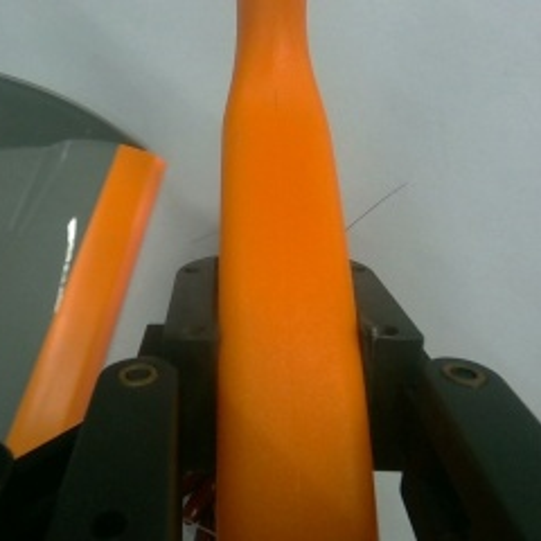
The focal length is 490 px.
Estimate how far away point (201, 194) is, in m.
0.170
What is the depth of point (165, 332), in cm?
7.9
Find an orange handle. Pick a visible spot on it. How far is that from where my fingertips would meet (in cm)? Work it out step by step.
Where the fingertips would meet: at (265, 298), depth ≈ 11.2 cm
Orange handle: at (296, 479), depth ≈ 6.8 cm
Forward = object depth - fingertip depth = 6.8 - 11.2 = -4.4 cm
Right of the fingertips ≈ 0.1 cm
Down from the fingertips ≈ 2.2 cm
Distance = sqrt(forward^2 + right^2 + down^2) = sqrt((-4.4)^2 + 0.1^2 + 2.2^2) = 4.9 cm
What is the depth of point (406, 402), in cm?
7.6
